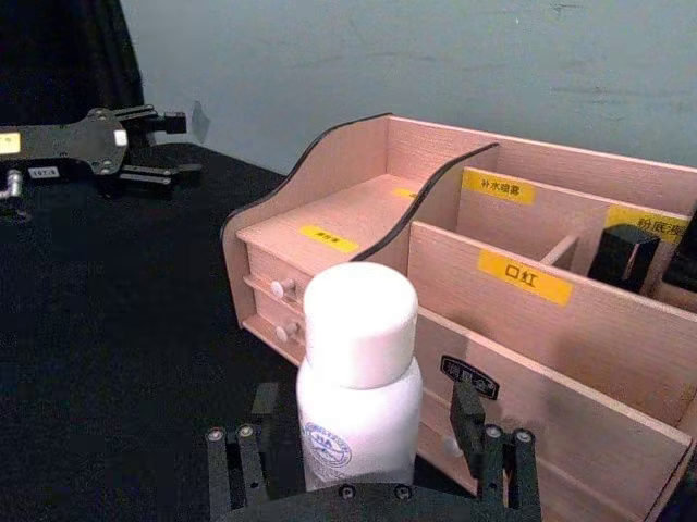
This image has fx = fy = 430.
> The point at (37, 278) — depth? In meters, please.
It's roughly 0.414 m from the lens.
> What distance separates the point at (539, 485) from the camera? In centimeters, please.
The camera is 20.7 cm from the point at (539, 485).
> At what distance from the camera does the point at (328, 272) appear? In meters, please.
The camera is 0.144 m from the point at (328, 272).
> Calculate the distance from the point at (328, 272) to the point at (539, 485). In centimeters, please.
They're about 15.9 cm apart.
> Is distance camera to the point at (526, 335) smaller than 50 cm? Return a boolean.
true
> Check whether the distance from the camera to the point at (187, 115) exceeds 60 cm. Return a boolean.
true
